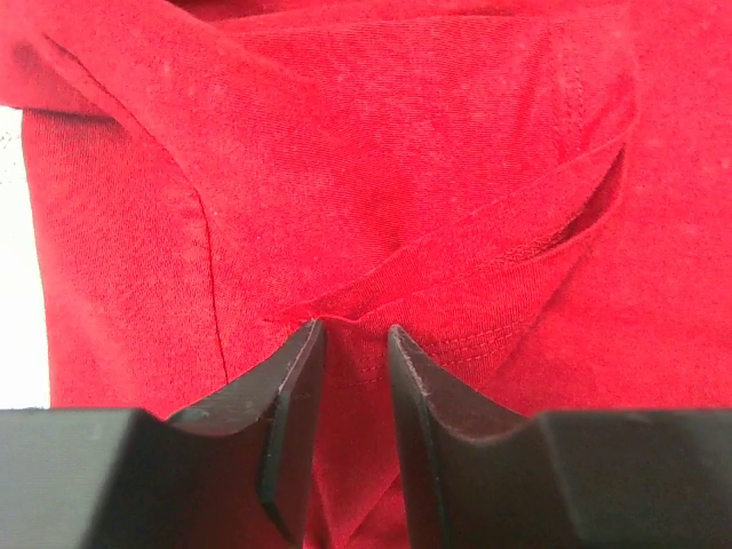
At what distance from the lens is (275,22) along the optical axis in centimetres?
13.9

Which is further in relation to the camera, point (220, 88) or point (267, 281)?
point (267, 281)

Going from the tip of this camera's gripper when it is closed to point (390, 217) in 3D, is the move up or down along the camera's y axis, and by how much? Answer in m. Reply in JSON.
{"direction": "up", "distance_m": 0.037}

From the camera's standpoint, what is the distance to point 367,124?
0.464ft

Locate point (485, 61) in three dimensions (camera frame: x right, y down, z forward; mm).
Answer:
(41, -70, 142)

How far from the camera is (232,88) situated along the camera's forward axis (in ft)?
0.41

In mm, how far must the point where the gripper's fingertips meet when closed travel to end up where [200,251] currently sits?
59

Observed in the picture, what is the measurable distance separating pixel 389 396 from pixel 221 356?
58 mm

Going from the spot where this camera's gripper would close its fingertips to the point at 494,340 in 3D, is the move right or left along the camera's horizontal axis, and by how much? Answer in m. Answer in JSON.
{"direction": "right", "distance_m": 0.043}

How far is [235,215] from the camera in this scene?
0.14 metres

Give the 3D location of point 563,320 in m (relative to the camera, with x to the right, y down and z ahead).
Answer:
(0.067, 0.014, 0.144)

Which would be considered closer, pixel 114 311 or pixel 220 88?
pixel 220 88

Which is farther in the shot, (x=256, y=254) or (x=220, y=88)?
(x=256, y=254)

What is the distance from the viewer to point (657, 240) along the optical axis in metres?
0.14

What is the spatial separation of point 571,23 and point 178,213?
14.5 cm

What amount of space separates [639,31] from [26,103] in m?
0.20

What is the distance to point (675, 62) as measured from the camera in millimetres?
143

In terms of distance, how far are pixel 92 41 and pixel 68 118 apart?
0.150 ft

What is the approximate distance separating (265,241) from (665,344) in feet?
0.43

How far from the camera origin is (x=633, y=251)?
144 mm

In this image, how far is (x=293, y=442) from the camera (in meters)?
0.08

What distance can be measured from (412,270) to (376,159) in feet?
0.12

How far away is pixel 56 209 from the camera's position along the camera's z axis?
154 millimetres

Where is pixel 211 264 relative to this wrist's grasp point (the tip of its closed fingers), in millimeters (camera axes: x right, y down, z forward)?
(-49, -23, 4)

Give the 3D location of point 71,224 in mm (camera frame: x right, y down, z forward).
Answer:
(-99, -19, 154)
